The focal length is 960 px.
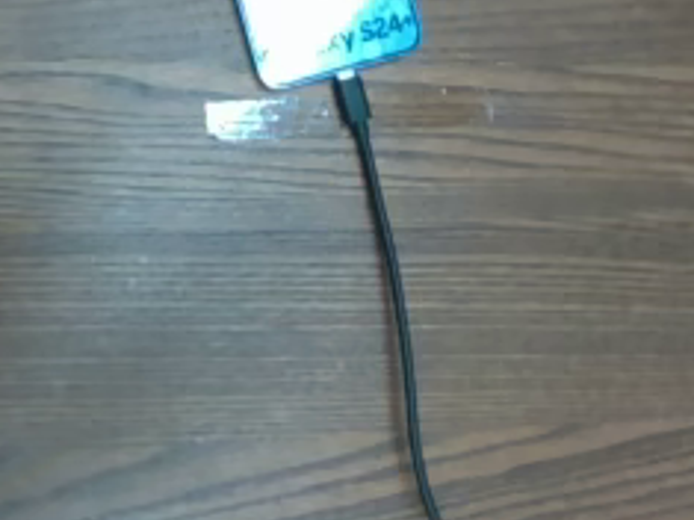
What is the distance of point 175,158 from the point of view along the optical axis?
15.89 inches

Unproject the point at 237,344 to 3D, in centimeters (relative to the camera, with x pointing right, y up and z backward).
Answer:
(-4.8, -3.6, -41.5)

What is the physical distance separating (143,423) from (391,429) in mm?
110

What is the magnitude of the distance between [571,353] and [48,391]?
0.772ft

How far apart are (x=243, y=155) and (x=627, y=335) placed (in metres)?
0.197

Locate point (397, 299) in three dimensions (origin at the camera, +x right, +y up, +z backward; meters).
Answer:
(0.020, -0.017, -0.433)

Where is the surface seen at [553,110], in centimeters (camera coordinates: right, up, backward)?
(9.2, 6.9, -45.5)

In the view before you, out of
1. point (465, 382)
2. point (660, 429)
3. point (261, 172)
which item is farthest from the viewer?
point (660, 429)

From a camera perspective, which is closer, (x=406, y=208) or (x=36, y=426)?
(x=36, y=426)

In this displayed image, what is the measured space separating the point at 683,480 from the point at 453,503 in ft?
0.370

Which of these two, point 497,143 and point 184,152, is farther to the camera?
point 497,143

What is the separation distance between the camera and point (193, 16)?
1.324 ft

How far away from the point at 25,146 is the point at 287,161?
4.44 inches

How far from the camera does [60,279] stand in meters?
0.391

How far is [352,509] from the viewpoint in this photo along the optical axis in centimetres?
43.3

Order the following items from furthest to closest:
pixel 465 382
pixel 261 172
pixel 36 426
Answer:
pixel 465 382, pixel 261 172, pixel 36 426

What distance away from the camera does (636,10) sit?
46.6 centimetres

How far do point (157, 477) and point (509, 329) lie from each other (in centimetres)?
17.0

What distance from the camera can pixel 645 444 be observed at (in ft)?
1.556

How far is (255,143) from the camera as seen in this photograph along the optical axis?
16.29 inches

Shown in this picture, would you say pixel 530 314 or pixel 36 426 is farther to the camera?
pixel 530 314

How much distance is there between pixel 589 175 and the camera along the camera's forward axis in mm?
462

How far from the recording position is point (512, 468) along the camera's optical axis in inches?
17.90
